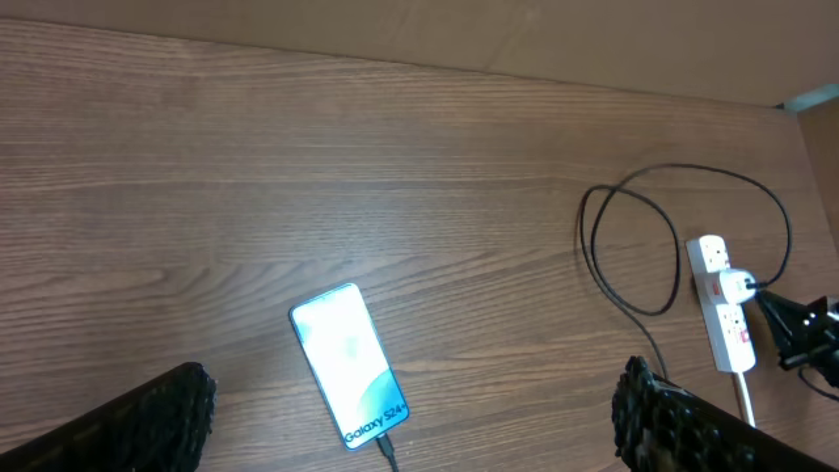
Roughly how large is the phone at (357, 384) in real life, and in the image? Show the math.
Physical size ~ 15.7 cm
Edge pixels: (321, 295), (379, 435)
Size in the image = sqrt((379 - 321)**2 + (435 - 295)**2) = 152 px
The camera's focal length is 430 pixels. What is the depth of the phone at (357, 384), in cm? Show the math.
Distance = focal length * physical size / size in the image = 430 * 15.7 / 152 = 44.4 cm
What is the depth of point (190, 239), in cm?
42.6
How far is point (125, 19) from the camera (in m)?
0.431
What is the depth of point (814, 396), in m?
0.713
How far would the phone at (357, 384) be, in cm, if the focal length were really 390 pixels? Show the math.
Distance = focal length * physical size / size in the image = 390 * 15.7 / 152 = 40.3 cm
